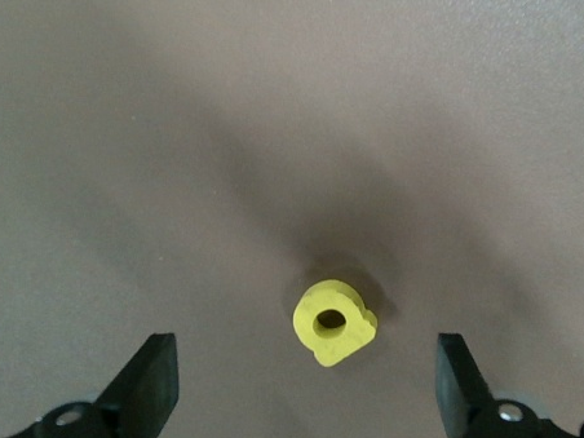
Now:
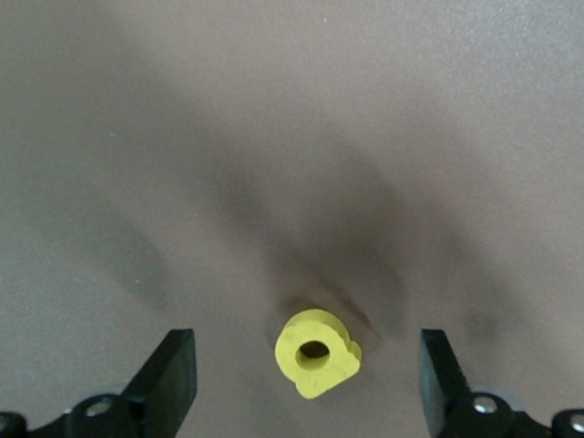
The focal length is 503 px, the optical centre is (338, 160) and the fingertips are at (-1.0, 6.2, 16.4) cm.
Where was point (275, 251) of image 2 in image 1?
[291, 224]
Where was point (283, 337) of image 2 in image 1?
[300, 307]
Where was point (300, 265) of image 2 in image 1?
[315, 239]
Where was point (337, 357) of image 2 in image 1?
[353, 325]
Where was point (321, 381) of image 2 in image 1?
[338, 349]
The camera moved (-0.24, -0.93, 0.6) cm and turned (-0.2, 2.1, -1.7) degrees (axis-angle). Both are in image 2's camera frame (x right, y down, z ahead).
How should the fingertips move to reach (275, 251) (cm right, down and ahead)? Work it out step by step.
In image 1: (291, 224)
Lens distortion: small
Corrected for the turn = (291, 224) rotated by (0.2, -2.1, 1.7) degrees = (270, 221)
Disparity in y = 221 - 251 = -30 px
Pixels from centre = 221 - 160 = 61 px
Depth = (focal length * move down - pixels from centre * move ahead) / disparity = (503 * (-0.93) - 61 * 0.6) / (-30) = (-467.79 - 36.6) / (-30) = -504.39 / (-30) = 16.8 cm
Right of the camera = (x - centre x) * depth / focal length = (275 - 338) * 16.8 / 503 = -2.1 cm
Down from the camera = (y - centre y) * depth / focal length = (251 - 160) * 16.8 / 503 = 3.0 cm
From the fingertips = (right, down, depth) - fingertips = (-2.1, 3.0, 16.8) - (-1.0, 6.2, 16.4) = (-1.1, -3.2, 0.4) cm
Would the fingertips close on that exact spot? no
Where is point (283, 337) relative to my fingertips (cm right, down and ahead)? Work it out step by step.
In image 1: (300, 307)
Lens distortion: small
Corrected for the turn = (300, 307) rotated by (0.2, -2.1, 1.7) degrees = (277, 304)
Disparity in y = 304 - 337 = -33 px
Pixels from centre = 304 - 160 = 144 px
Depth = (focal length * move down - pixels from centre * move ahead) / disparity = (503 * (-0.93) - 144 * 0.6) / (-33) = (-467.79 - 86.4) / (-33) = -554.19 / (-33) = 16.8 cm
Right of the camera = (x - centre x) * depth / focal length = (283 - 338) * 16.8 / 503 = -1.8 cm
Down from the camera = (y - centre y) * depth / focal length = (337 - 160) * 16.8 / 503 = 5.9 cm
From the fingertips = (right, down, depth) - fingertips = (-1.8, 5.9, 16.8) - (-1.0, 6.2, 16.4) = (-0.8, -0.3, 0.4) cm
Would the fingertips close on that exact spot? yes
